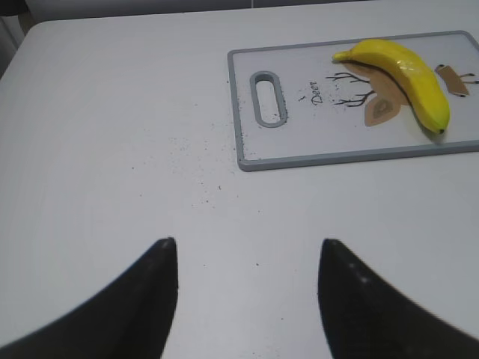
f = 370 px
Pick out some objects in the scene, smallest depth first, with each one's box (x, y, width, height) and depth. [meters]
yellow banana: [333, 39, 117, 94]; 0.441 m
gray cutting board: [228, 31, 251, 140]; 0.445 m

